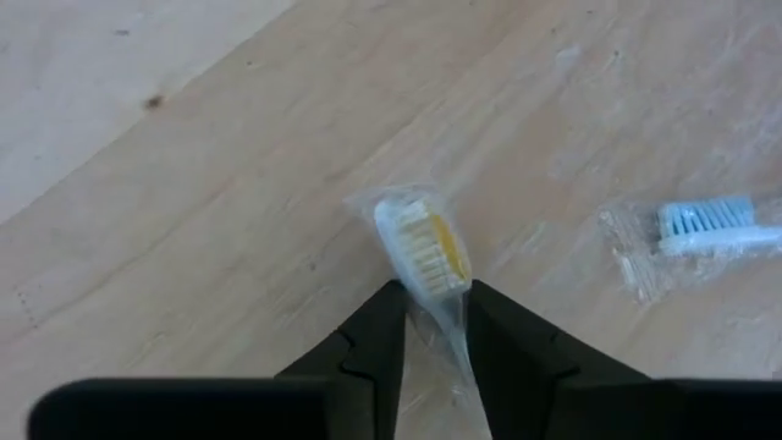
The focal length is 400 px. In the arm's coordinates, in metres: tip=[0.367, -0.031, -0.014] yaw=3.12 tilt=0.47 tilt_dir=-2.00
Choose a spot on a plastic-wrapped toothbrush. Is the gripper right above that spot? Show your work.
Plastic-wrapped toothbrush: pixel (420, 245)
Where the gripper would land: (430, 293)
Offset right in the picture ~ -0.006 m
Offset up in the picture ~ 0.012 m
Picture right, in the arm's axes = (cos(yaw), sin(yaw)) = (cos(3.12), sin(3.12)) = (-1.000, 0.022)
Picture up, in the arm's axes = (-sin(yaw), cos(yaw)) = (-0.022, -1.000)
Move = offset right * picture right + offset up * picture up = -0.006 * (-1.000, 0.022) + 0.012 * (-0.022, -1.000) = (0.006, -0.012) m
Target = tip + move = (0.367, -0.031) + (0.006, -0.012) = (0.373, -0.043) m
Distance to move = sqrt(0.006**2 + (-0.012)**2) = 0.013 m
Lined up (within 0.02 m)? 0.013 < 0.02, so yes
